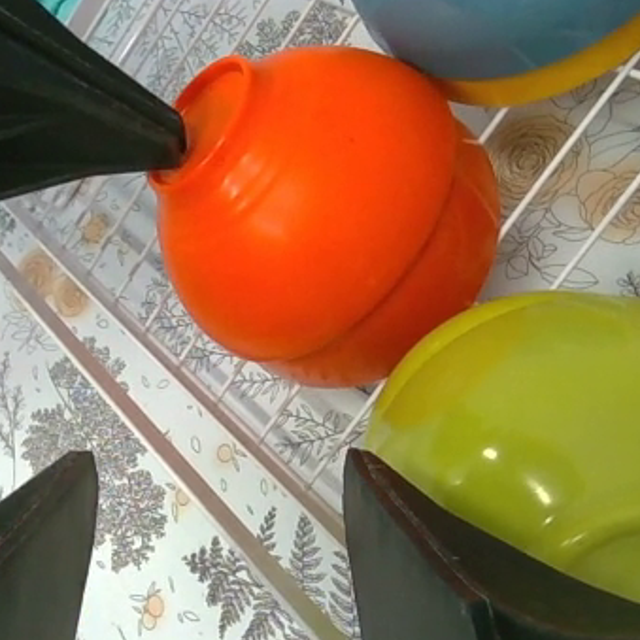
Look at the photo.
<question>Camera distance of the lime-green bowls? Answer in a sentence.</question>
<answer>From the lens, the lime-green bowls is about 13.9 cm away.</answer>
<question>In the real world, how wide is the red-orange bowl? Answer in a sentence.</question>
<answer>The breadth of the red-orange bowl is about 10.8 cm.</answer>
